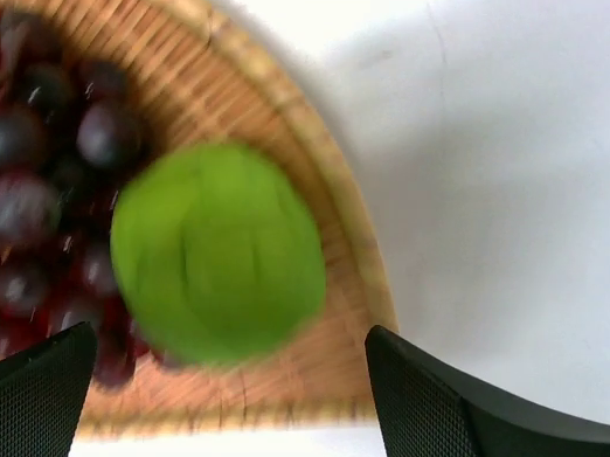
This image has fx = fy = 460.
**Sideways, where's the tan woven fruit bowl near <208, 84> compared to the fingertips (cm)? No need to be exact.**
1 cm to the left

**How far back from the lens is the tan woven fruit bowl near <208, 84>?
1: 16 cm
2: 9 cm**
1

